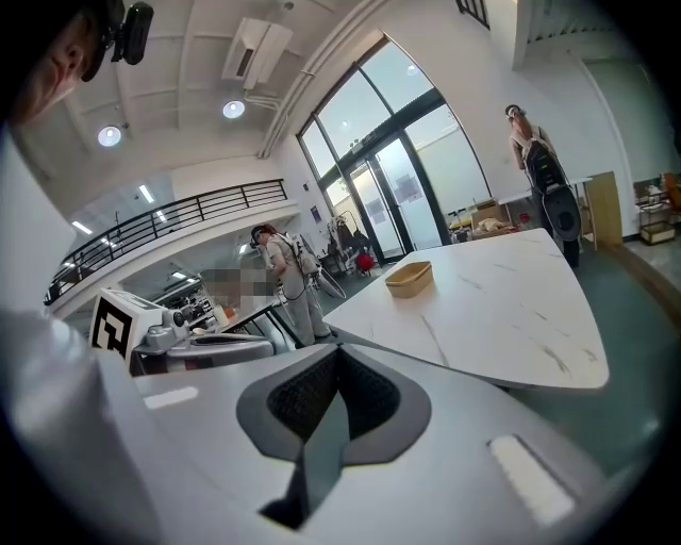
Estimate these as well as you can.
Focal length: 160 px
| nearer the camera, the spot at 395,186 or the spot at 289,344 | The spot at 289,344. |
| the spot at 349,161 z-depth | 3.35 m. |
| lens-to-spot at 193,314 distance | 2.91 m. |
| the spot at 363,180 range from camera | 3.43 m. |
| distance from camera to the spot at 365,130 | 2.77 m. |
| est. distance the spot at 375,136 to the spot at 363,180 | 0.99 m. |
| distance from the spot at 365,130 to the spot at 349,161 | 0.78 m. |
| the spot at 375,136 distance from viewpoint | 2.70 m. |
